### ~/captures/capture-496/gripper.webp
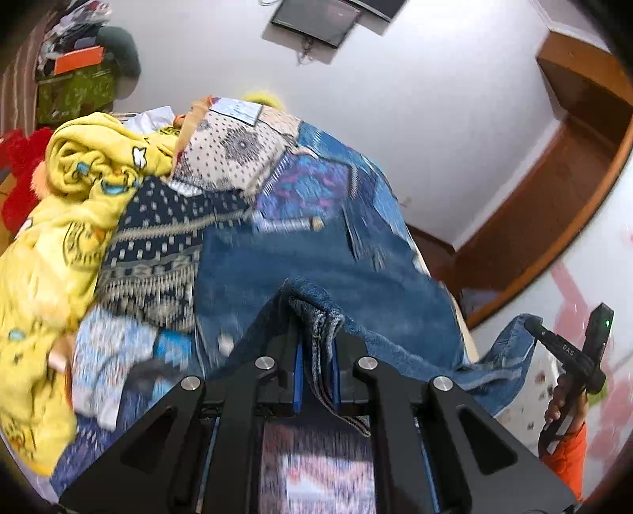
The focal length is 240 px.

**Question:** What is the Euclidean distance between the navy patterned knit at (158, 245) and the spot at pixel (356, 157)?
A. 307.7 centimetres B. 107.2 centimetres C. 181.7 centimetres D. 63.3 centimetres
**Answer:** D

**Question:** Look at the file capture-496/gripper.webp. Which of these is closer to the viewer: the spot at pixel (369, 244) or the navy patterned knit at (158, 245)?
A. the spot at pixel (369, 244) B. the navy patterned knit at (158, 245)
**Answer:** B

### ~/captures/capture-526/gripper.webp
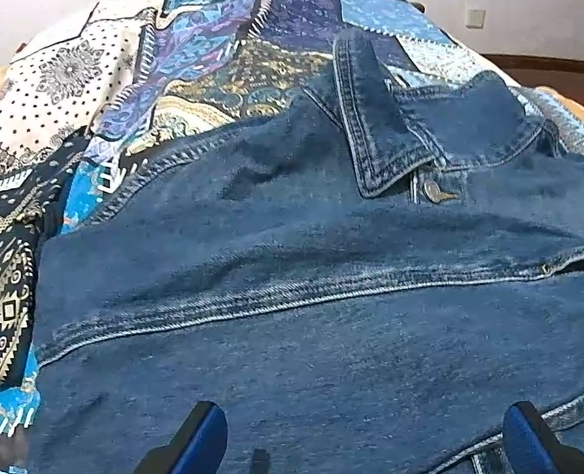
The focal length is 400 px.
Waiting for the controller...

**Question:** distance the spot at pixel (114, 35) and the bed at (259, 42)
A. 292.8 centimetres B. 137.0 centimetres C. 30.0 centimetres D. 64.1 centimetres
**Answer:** C

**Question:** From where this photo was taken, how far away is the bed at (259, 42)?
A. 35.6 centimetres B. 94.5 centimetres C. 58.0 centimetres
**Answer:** A

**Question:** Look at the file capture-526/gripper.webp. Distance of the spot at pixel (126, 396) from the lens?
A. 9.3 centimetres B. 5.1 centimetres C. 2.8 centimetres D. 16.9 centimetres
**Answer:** D

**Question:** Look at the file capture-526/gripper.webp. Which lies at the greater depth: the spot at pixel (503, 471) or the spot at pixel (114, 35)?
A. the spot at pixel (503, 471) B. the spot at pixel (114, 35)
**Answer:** B

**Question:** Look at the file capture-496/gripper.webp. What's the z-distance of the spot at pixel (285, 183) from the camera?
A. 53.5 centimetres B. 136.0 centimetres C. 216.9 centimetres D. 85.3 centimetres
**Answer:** A

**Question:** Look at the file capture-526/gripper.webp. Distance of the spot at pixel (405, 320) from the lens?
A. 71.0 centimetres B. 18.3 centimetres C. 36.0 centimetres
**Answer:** B

